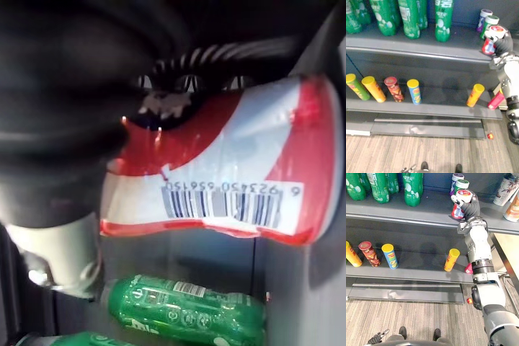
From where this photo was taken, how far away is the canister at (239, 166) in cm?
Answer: 7.6
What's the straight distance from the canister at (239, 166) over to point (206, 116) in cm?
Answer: 2.2
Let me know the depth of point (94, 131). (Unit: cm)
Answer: 6.1
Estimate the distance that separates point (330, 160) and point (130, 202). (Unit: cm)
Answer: 7.2
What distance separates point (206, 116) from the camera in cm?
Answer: 8.2
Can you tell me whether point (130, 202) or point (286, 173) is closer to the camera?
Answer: point (286, 173)
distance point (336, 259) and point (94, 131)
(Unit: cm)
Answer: 8.2
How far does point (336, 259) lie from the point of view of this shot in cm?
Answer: 6.6
